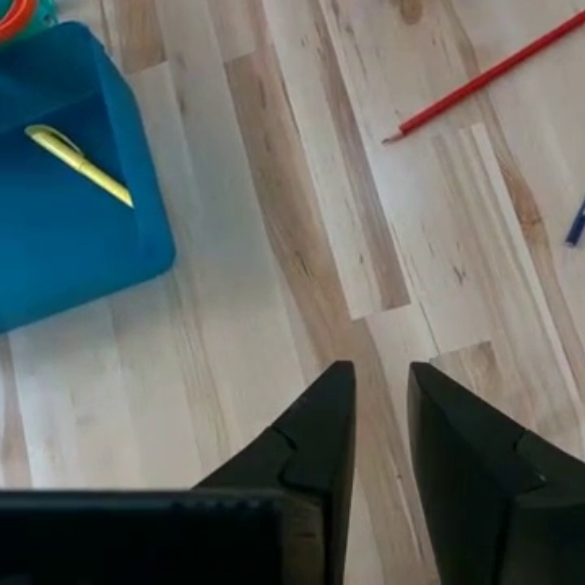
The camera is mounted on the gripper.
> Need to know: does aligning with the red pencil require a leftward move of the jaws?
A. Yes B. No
B
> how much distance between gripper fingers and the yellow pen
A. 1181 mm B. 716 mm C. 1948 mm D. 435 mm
D
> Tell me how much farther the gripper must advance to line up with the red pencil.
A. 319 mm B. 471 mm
A
